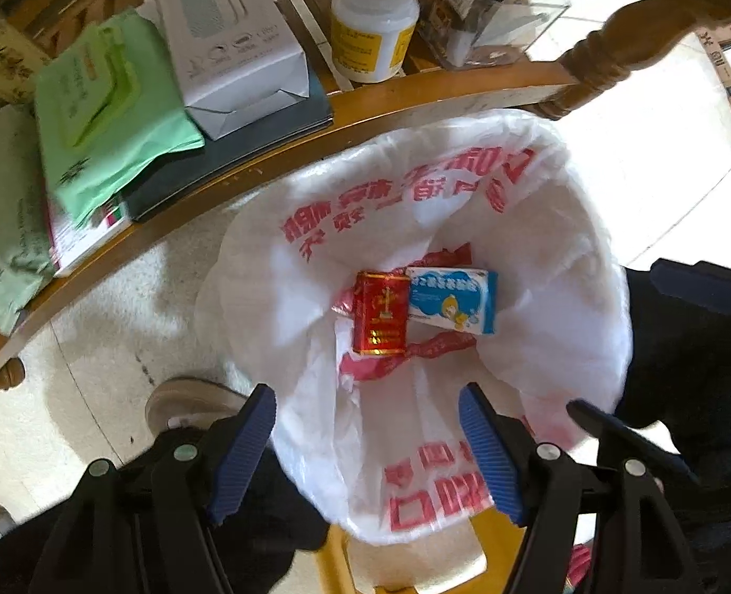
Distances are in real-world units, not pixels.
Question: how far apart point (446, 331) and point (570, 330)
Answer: The distance is about 15.4 cm.

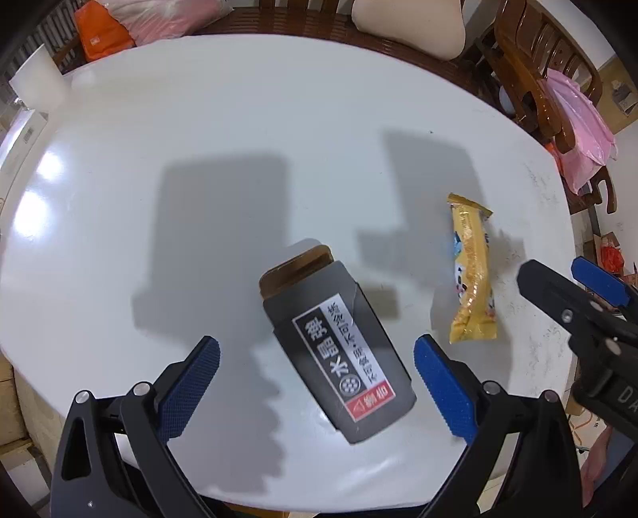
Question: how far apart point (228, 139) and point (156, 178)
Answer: The distance is about 6.3 cm.

